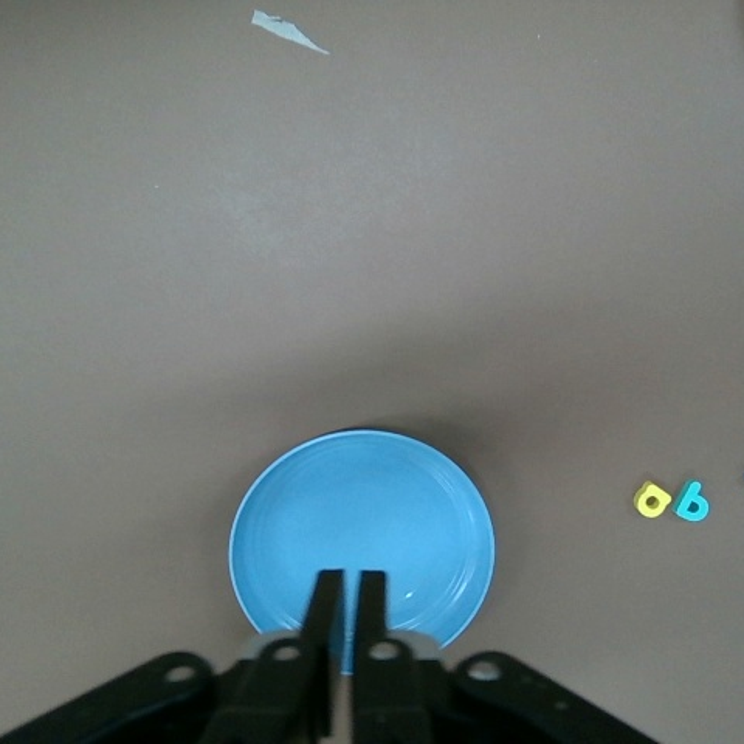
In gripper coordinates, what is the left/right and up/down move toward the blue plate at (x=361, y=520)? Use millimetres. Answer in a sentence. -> Aligning the claw with the blue plate at (x=361, y=520) in gripper coordinates takes 11 mm to the left and 72 mm down.
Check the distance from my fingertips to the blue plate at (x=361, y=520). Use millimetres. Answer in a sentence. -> Distance from the claw tips to the blue plate is estimated at 302 mm.
